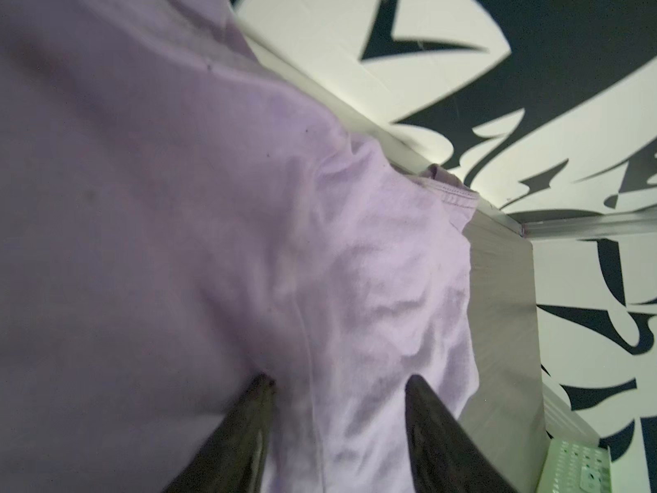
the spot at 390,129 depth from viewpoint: 215mm
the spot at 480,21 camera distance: 128mm
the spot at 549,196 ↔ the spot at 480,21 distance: 369mm
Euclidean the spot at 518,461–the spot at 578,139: 362mm
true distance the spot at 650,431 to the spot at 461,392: 574mm
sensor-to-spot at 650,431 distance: 460mm
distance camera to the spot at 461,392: 178mm
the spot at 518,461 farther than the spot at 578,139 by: 116mm
